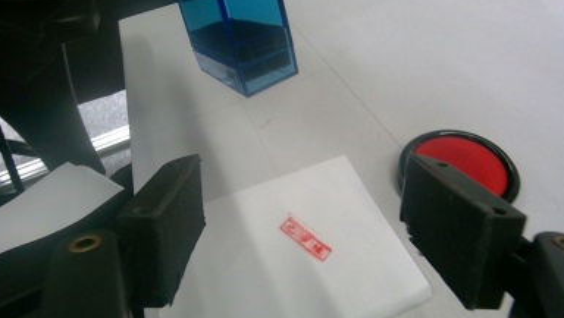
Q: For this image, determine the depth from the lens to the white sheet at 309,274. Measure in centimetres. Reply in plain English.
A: Measured from the camera, the white sheet at 309,274 is 18.8 centimeters away.
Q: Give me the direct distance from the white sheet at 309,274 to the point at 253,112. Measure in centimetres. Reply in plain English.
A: The real-world distance between the white sheet at 309,274 and the point at 253,112 is approximately 15.1 centimeters.
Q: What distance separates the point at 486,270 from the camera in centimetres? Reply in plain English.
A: From the viewpoint of this photo, the point at 486,270 is 7.0 centimeters away.
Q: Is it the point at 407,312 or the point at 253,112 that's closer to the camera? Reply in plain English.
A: In this photo, of the point at 407,312 and the point at 253,112, the one closer to the camera is the point at 407,312.
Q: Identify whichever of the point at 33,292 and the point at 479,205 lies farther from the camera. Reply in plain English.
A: As for the point at 33,292 and the point at 479,205, the farther away is the point at 33,292.
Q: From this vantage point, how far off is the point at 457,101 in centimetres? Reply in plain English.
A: The point at 457,101 is at a depth of 25.8 centimeters.
